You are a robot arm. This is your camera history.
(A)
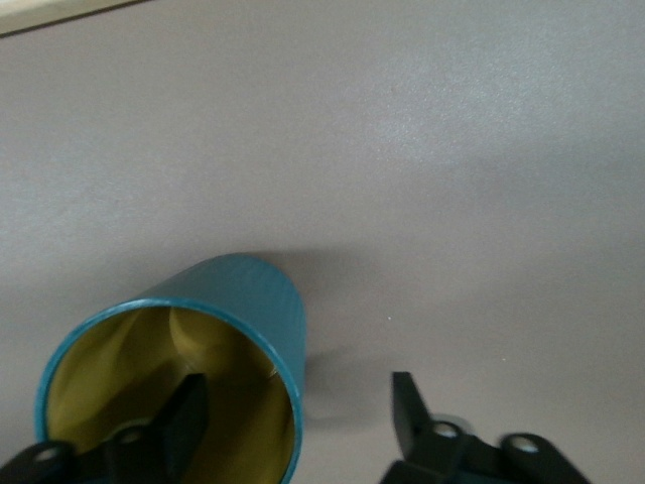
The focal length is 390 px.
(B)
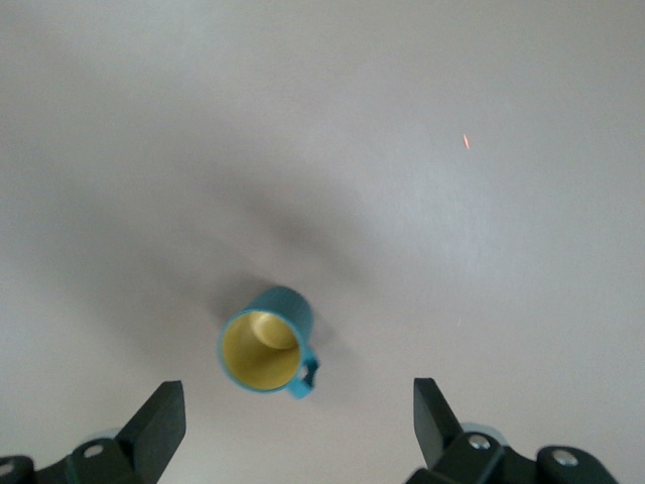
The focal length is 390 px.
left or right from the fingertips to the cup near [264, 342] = left
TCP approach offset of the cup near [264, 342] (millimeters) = 273
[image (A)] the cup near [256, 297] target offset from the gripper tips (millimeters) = left: 14 / up: 43 / back: 20
